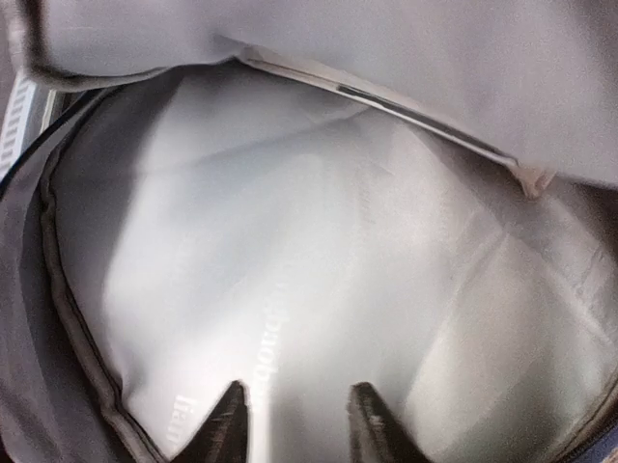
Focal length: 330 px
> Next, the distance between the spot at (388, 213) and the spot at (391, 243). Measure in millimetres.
Around 13 mm.
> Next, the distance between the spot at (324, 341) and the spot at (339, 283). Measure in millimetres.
Around 25 mm.
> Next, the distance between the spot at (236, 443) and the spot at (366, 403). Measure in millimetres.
Around 37 mm.
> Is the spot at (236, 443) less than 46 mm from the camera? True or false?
false
